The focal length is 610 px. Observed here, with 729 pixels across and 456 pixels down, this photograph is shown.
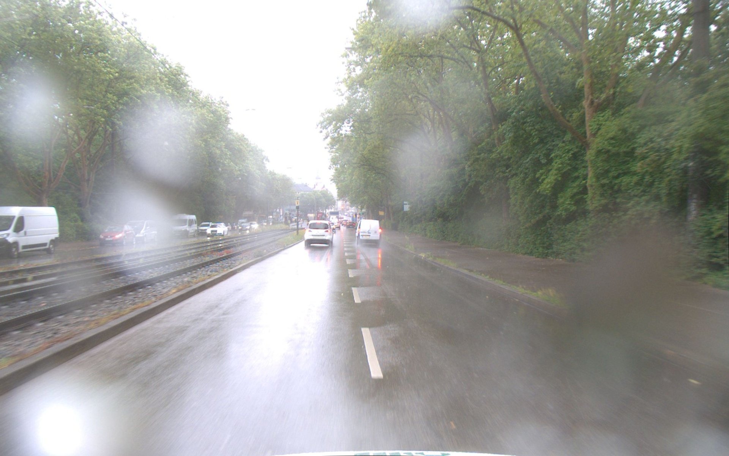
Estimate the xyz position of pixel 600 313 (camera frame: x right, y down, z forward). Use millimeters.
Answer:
(3781, 1393, 10073)

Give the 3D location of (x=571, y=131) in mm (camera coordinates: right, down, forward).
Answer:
(6750, -2980, 20610)

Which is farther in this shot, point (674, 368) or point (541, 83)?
point (541, 83)

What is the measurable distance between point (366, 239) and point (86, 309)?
32.6m

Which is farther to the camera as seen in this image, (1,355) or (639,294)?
(639,294)

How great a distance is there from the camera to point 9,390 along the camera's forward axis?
5410mm

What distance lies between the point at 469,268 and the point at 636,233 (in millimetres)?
5584

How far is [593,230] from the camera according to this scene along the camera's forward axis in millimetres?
20020

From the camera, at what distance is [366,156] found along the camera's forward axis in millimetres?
67602

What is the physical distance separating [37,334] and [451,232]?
38.6 metres

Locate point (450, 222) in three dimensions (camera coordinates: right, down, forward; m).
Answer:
(6.45, -0.12, 49.25)

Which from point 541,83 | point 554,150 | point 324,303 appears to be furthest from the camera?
point 554,150

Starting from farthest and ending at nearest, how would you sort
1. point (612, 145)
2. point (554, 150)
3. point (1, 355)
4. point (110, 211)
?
1. point (110, 211)
2. point (554, 150)
3. point (612, 145)
4. point (1, 355)

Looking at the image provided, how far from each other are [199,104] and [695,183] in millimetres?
69814

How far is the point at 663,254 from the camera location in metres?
15.9

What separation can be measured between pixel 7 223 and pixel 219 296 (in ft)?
76.4

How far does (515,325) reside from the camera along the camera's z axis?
971 cm

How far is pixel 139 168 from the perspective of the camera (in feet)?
219

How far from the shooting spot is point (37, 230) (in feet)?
103

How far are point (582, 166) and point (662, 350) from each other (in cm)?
1543

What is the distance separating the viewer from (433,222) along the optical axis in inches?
2133

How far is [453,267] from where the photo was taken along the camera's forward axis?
21376mm

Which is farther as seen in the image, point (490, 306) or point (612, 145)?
point (612, 145)
